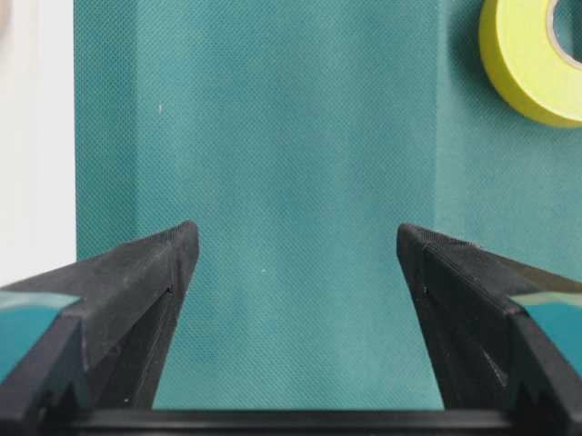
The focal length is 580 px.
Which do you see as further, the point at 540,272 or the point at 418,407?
the point at 418,407

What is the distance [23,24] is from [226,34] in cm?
7.6

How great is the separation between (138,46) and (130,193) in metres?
0.057

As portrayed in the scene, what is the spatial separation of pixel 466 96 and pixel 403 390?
121 mm

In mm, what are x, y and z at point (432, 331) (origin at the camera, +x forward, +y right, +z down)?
(137, 36, 28)

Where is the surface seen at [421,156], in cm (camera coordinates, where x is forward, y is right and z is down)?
(23.1, 5.6, -2.3)

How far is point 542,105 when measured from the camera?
0.216 m

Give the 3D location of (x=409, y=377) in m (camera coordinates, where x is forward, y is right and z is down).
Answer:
(0.232, 0.052, 0.066)

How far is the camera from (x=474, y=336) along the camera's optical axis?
11.2cm

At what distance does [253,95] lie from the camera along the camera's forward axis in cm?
22.7

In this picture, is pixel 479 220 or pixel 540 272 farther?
pixel 479 220

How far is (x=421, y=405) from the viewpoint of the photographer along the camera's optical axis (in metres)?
0.233

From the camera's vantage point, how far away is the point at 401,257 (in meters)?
0.158

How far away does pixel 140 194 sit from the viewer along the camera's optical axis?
225mm

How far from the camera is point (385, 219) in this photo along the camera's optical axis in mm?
231

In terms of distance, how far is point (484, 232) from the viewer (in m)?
0.233

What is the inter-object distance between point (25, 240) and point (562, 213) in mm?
211

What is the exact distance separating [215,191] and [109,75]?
0.060 meters

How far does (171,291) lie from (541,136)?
168mm

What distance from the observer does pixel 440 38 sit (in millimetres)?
231
